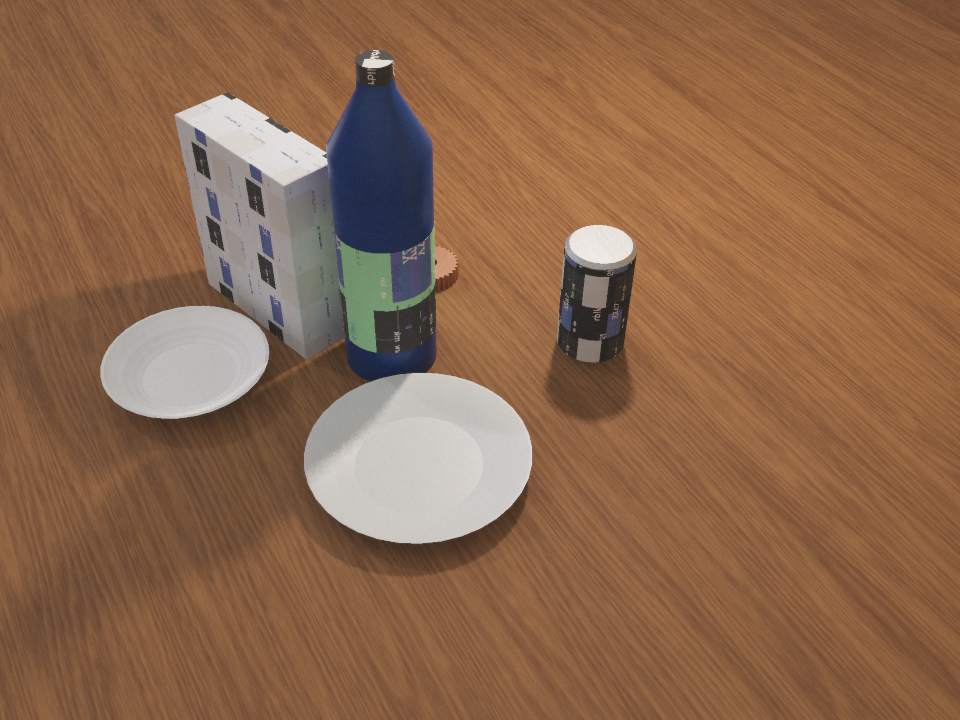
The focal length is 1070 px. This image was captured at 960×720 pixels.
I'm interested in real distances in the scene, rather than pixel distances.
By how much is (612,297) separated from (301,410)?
0.30 meters

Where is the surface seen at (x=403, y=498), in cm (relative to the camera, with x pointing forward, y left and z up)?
(90.6, 6.5, -11.7)

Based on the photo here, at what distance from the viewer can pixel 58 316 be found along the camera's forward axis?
42.43 inches

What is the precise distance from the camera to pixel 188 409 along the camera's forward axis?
974 mm

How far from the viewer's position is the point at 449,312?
3.576ft

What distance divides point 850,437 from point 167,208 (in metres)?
0.77

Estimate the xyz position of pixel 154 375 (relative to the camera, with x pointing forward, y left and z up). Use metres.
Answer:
(1.012, 0.307, -0.015)

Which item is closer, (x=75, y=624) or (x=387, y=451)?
(x=75, y=624)

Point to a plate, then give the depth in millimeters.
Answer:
(418, 458), 940 millimeters

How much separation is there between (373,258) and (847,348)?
483mm

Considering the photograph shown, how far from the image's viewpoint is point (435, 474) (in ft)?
3.04

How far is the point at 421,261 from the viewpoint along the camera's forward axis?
932 mm

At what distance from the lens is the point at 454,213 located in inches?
47.89

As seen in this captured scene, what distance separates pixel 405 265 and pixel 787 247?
0.48 meters

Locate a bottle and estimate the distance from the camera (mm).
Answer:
(383,226), 887 mm

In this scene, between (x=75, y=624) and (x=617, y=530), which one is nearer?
(x=75, y=624)

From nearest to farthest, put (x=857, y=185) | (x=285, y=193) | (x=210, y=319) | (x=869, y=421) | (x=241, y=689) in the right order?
(x=241, y=689), (x=285, y=193), (x=869, y=421), (x=210, y=319), (x=857, y=185)

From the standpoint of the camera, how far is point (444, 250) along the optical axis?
3.729ft

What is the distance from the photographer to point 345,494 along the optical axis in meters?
0.90
